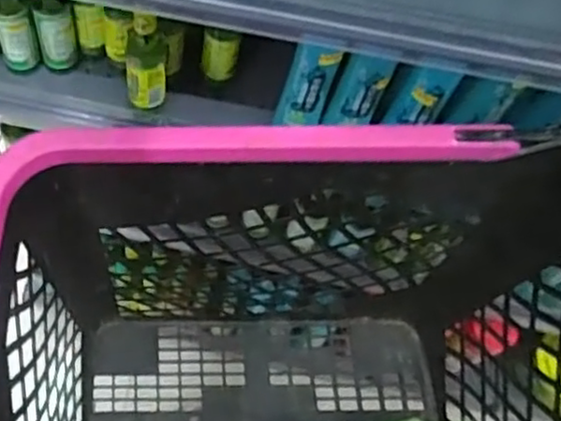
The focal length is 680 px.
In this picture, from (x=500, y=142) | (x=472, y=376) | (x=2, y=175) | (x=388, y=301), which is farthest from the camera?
(x=388, y=301)

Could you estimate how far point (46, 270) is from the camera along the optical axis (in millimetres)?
652

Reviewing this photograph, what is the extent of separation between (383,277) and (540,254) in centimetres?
18.5

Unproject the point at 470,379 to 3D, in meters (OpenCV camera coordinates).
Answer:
(0.216, 0.198, 0.870)

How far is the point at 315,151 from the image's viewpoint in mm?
591

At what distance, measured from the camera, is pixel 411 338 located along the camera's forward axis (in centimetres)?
96.9

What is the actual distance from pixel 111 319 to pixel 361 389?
13.69 inches

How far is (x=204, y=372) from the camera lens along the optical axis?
920mm

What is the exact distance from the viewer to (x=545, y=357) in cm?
73.8

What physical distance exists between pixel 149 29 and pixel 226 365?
493mm

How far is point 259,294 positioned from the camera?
952 millimetres

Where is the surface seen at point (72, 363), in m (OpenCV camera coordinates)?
(-0.250, 0.185, 0.796)

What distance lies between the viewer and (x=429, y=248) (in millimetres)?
802

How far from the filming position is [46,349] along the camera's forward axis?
67.6cm

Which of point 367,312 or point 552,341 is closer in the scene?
point 552,341

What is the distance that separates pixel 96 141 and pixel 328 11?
20.9 centimetres

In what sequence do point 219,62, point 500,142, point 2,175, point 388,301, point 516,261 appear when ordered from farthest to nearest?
point 388,301 → point 516,261 → point 219,62 → point 500,142 → point 2,175

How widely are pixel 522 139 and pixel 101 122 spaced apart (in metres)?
0.425

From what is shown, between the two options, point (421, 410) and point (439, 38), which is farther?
point (421, 410)

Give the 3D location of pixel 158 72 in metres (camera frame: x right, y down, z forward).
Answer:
(-0.121, -0.136, 0.662)

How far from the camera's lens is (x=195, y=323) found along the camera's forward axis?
0.935 m

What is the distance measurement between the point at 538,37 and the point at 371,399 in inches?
22.14
